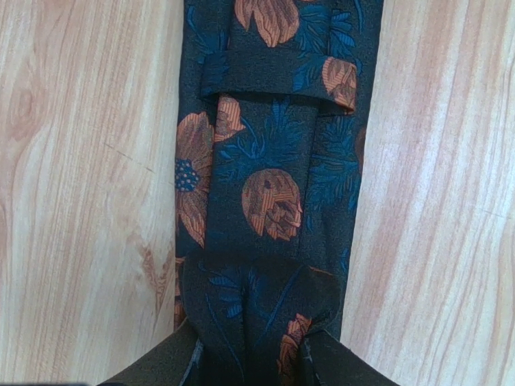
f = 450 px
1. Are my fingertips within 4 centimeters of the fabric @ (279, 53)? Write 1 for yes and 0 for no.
0
